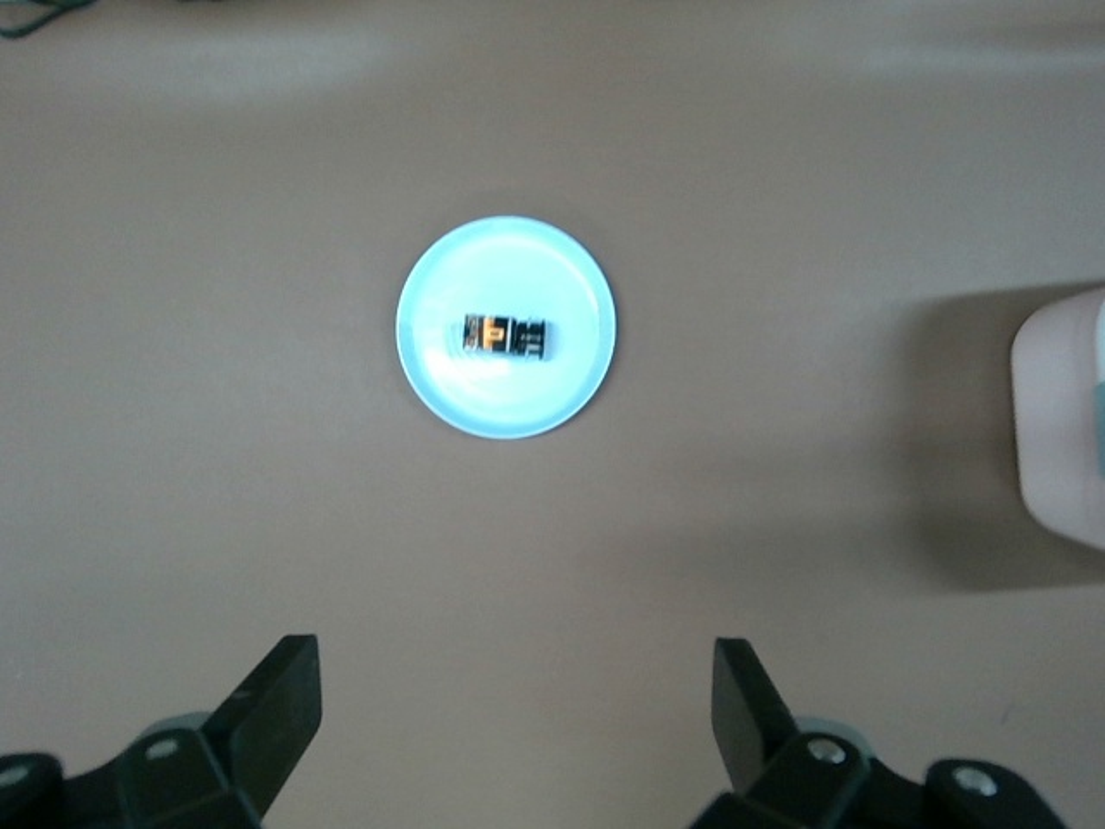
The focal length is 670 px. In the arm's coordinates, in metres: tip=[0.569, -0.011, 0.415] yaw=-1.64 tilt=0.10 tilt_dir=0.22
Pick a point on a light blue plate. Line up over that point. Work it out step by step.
Light blue plate: pixel (441, 370)
Going straight down, the gripper lands at: (561, 496)
Gap right in the picture ≈ -0.101 m
Gap up in the picture ≈ 0.111 m
Picture right, in the arm's axes = (cos(yaw), sin(yaw)) = (cos(-1.64), sin(-1.64)) = (-0.069, -0.998)
Picture up, in the arm's axes = (-sin(yaw), cos(yaw)) = (0.998, -0.069)
Move = gap right × picture right + gap up × picture up = -0.101 × (-0.069, -0.998) + 0.111 × (0.998, -0.069) = (0.118, 0.093) m
Target = tip + move = (0.569, -0.011) + (0.118, 0.093) = (0.687, 0.082) m
Length of the move = √(0.118² + 0.093²) = 0.150 m
Lined up before the move (within 0.02 m)? 0.150 ≥ 0.02, so no
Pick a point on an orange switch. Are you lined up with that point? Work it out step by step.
Orange switch: pixel (505, 337)
Going straight down, the gripper lands at: (561, 496)
Gap right in the picture ≈ -0.042 m
Gap up in the picture ≈ 0.134 m
Picture right, in the arm's axes = (cos(yaw), sin(yaw)) = (cos(-1.64), sin(-1.64)) = (-0.069, -0.998)
Picture up, in the arm's axes = (-sin(yaw), cos(yaw)) = (0.998, -0.069)
Move = gap right × picture right + gap up × picture up = -0.042 × (-0.069, -0.998) + 0.134 × (0.998, -0.069) = (0.137, 0.033) m
Target = tip + move = (0.569, -0.011) + (0.137, 0.033) = (0.706, 0.022) m
Length of the move = √(0.137² + 0.033²) = 0.141 m
Lined up (within 0.02 m)? 0.141 ≥ 0.02, so no
